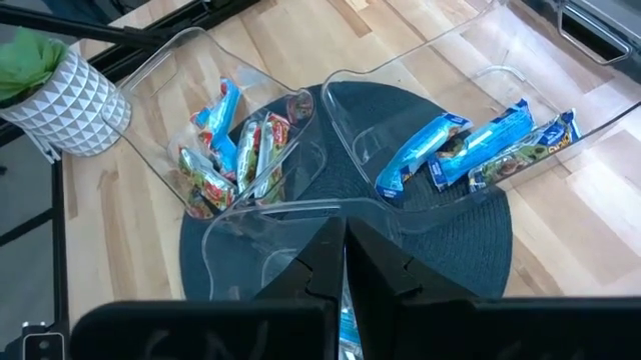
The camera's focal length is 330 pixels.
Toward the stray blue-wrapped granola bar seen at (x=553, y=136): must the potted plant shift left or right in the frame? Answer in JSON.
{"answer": "right"}
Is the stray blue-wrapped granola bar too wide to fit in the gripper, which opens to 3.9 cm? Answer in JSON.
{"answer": false}
